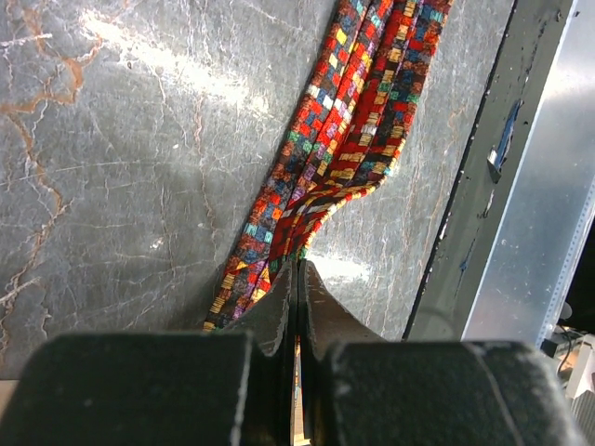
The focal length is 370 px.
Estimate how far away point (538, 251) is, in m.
0.534
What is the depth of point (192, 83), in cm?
16.1
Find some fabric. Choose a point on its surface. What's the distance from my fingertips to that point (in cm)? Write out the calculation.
Where the fingertips would meet: at (298, 270), depth ≈ 14.9 cm
Fabric: at (344, 143), depth ≈ 21.6 cm
Ahead = object depth − fingertip depth = 21.6 − 14.9 = 6.7 cm
Right of the fingertips ≈ 2.6 cm
Down from the fingertips ≈ -6.6 cm
Straight-line distance = √(ahead² + right² + down²) = √(6.7² + 2.6² + (-6.6)²) = 9.8 cm
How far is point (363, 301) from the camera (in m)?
0.285
